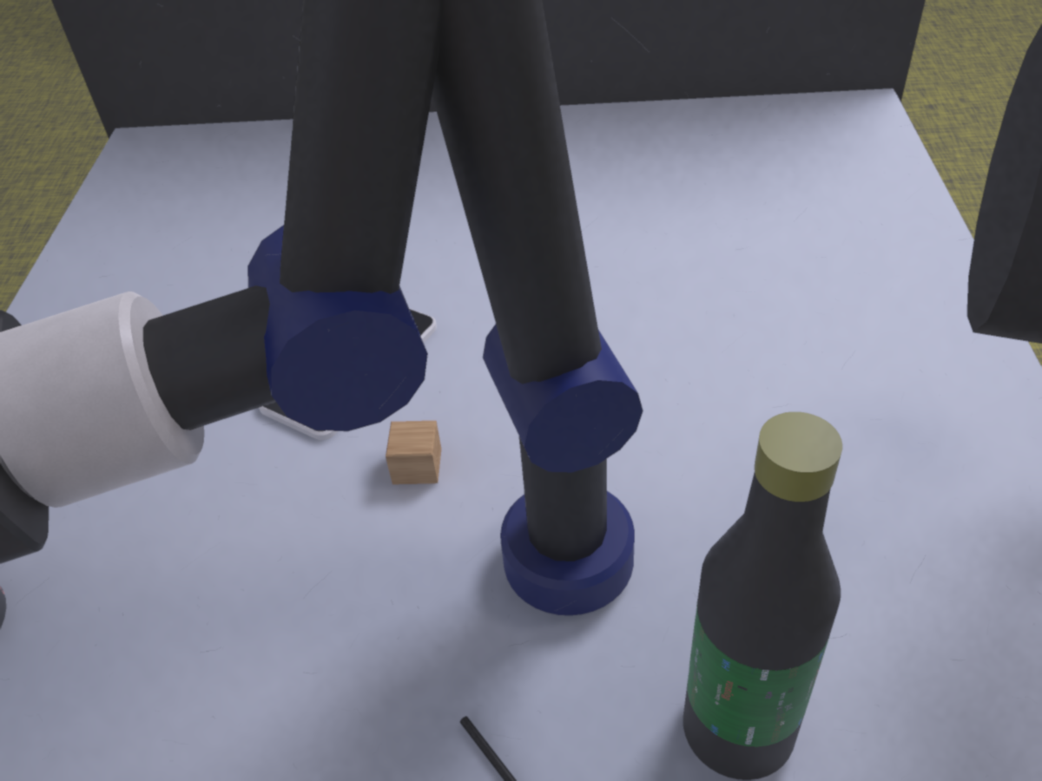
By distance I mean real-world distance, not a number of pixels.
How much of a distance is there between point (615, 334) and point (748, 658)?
368 mm

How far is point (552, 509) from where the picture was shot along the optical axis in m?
0.524

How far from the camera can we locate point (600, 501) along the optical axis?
1.750 feet

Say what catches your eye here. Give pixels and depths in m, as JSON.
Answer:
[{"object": "bottle", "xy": [766, 606], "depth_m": 0.393}]

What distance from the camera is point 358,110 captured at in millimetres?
320

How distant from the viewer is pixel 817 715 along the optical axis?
51.9 cm

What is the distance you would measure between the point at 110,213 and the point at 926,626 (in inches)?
30.67

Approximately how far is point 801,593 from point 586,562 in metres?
0.184

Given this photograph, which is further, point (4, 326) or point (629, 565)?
point (629, 565)

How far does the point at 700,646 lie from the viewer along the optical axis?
0.443 m

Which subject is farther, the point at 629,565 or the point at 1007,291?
the point at 629,565

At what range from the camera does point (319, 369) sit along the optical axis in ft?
1.196

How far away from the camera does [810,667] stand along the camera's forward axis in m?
0.425

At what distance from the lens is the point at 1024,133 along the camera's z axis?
320 millimetres

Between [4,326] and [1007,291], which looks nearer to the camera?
[1007,291]

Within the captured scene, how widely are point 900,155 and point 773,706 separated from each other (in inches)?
24.71

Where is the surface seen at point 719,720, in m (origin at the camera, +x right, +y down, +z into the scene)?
(0.096, 0.160, 0.463)

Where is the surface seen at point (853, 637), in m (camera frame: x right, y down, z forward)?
(0.191, 0.142, 0.551)
